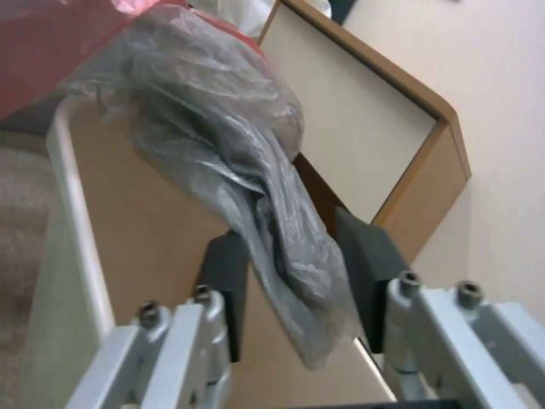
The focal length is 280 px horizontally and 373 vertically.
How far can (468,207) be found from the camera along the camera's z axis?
0.603 m

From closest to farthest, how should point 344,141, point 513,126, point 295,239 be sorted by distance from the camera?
point 295,239, point 344,141, point 513,126

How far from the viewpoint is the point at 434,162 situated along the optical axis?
0.400 m

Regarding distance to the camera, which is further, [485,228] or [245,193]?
[485,228]

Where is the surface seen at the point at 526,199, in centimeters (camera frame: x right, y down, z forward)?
(51.0, -1.3, 54.4)

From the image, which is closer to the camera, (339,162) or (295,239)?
(295,239)

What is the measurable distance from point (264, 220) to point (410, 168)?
0.333 metres

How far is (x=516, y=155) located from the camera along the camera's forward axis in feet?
1.835

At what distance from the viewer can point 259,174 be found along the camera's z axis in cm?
11.9

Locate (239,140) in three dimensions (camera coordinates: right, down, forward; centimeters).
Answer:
(-1.4, -2.1, 11.7)

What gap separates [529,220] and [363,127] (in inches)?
15.87

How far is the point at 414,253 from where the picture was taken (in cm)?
63.3

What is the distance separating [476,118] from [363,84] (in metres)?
0.365

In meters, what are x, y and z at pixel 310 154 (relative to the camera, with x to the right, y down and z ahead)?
(0.066, -0.069, 0.479)

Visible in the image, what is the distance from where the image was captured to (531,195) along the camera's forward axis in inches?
21.28

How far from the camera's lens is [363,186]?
41.7 centimetres

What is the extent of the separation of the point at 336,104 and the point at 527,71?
1.457 ft

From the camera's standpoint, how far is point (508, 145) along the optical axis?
1.869 ft

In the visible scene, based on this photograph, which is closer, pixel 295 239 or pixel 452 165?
pixel 295 239

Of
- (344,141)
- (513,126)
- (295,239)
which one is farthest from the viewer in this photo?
(513,126)

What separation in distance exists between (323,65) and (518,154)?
44.0 cm

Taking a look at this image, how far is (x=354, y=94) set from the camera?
0.436m
